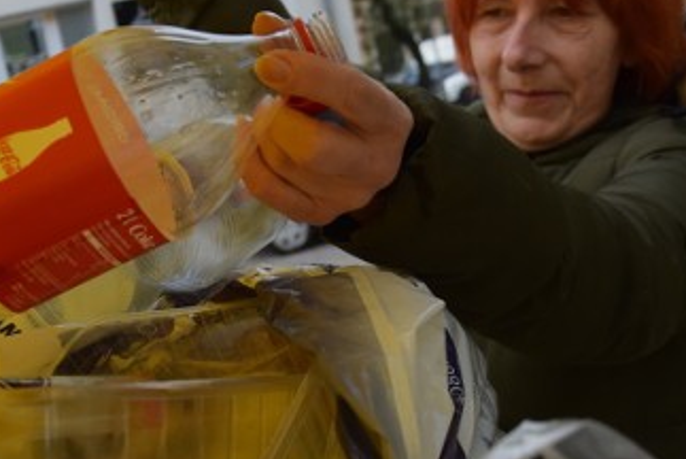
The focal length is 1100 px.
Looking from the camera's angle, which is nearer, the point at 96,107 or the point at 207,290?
the point at 96,107

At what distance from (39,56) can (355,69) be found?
16135 millimetres

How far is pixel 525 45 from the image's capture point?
1.78 metres

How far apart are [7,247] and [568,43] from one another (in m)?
1.15

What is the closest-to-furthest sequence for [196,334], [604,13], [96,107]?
1. [96,107]
2. [196,334]
3. [604,13]

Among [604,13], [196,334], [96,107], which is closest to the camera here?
[96,107]

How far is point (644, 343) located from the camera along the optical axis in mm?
1265

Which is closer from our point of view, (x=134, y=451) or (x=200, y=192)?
(x=134, y=451)

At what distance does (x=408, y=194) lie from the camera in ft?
3.28

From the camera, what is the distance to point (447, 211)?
1.01 meters

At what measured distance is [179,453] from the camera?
2.97 feet

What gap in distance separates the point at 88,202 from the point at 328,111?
0.74ft

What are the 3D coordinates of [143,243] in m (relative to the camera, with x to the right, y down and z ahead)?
(-0.16, 0.01, 0.86)

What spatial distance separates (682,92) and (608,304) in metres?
0.72

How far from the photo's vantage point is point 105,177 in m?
0.83

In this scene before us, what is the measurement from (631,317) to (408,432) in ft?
1.43

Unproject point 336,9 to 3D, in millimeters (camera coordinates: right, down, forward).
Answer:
(-104, -3408, 17082)

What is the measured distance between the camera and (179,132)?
3.56 feet

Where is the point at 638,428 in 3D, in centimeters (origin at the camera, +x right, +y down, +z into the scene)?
(41, 28, 155)

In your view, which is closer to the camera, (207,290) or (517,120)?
(207,290)

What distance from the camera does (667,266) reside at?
126cm

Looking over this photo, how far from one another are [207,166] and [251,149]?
0.10 meters

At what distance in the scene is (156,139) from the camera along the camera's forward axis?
1058 millimetres
